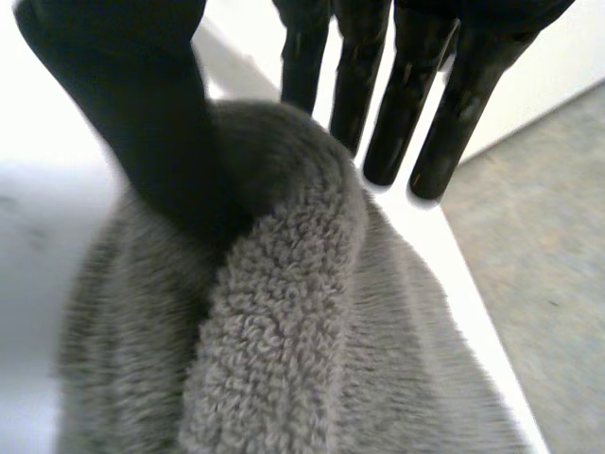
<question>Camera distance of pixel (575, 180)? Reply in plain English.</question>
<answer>Looking through the camera, pixel (575, 180) is about 665 millimeters away.</answer>
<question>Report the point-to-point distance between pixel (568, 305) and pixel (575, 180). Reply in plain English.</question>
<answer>Measured point to point, pixel (568, 305) and pixel (575, 180) are 235 millimeters apart.</answer>
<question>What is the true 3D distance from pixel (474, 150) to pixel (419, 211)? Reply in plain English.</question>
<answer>Taking depth into account, pixel (474, 150) and pixel (419, 211) are 319 millimeters apart.</answer>
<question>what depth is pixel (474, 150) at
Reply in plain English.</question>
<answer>Pixel (474, 150) is at a depth of 823 millimeters.</answer>
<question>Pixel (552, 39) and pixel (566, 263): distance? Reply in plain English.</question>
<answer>The real-world distance between pixel (552, 39) and pixel (566, 263) is approximately 382 millimeters.</answer>
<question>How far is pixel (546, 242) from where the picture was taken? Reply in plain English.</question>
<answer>Relative to the camera, pixel (546, 242) sits at a depth of 649 millimeters.</answer>
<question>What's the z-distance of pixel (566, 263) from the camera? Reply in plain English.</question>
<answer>Along the camera's viewing axis, pixel (566, 263) is 613 millimeters out.</answer>
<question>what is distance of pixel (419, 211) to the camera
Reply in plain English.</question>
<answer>The range from the camera to pixel (419, 211) is 610 millimeters.</answer>
